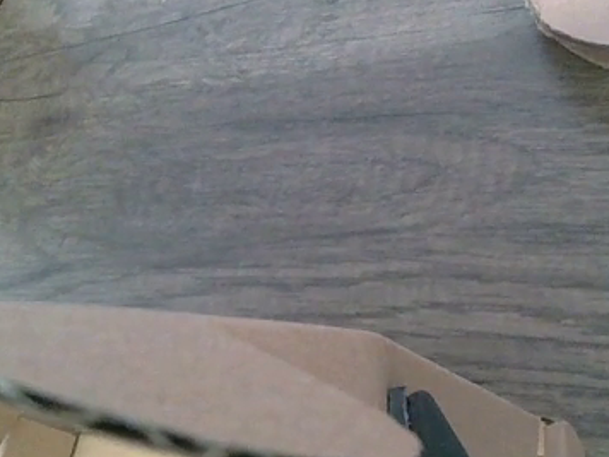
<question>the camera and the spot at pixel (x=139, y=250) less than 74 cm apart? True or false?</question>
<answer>true</answer>
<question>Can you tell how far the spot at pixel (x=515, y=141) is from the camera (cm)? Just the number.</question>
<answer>22.8</answer>
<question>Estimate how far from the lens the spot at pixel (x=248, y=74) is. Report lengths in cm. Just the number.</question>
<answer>30.9</answer>
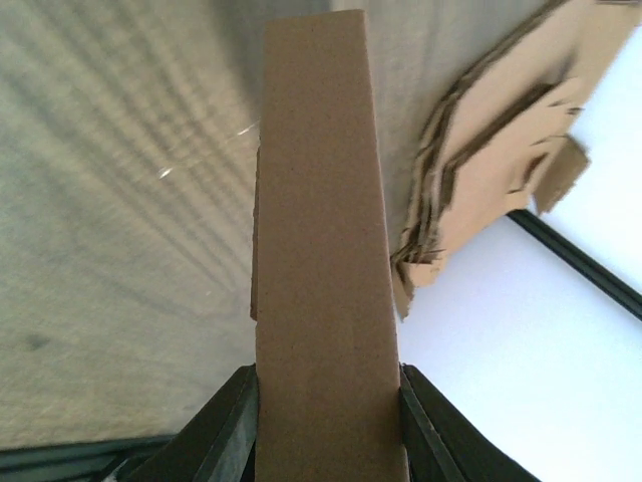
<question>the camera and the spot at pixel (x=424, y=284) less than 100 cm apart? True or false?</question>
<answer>true</answer>
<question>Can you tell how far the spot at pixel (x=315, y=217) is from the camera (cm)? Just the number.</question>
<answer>9.6</answer>
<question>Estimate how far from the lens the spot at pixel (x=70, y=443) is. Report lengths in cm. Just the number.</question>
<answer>32.1</answer>
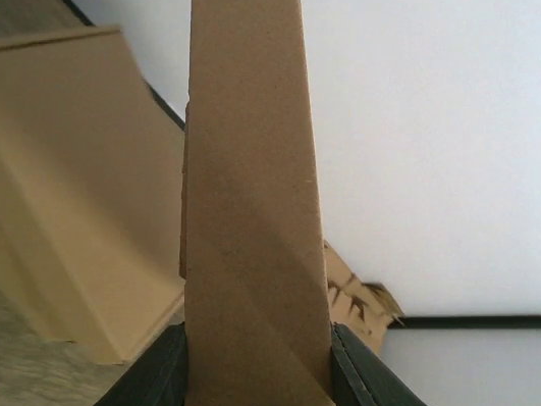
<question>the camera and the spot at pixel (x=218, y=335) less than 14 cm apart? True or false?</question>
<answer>true</answer>
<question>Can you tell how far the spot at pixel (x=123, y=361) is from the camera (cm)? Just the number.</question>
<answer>25.0</answer>
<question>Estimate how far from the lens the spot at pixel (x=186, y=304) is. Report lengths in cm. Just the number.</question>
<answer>8.7</answer>
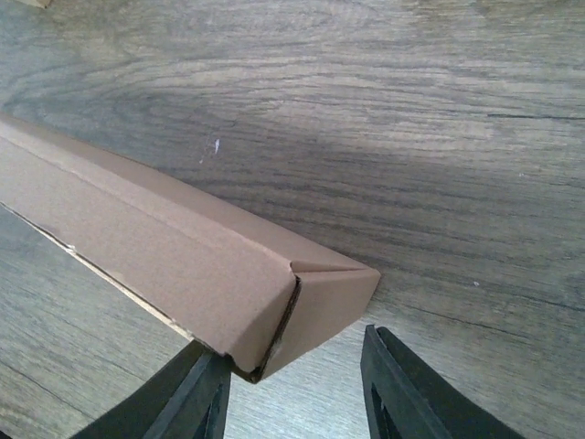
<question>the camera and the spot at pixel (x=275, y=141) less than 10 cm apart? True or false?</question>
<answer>false</answer>
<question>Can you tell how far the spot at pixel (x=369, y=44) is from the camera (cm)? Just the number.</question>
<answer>25.4</answer>
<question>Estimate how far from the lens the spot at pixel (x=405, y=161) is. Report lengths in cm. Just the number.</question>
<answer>22.5</answer>
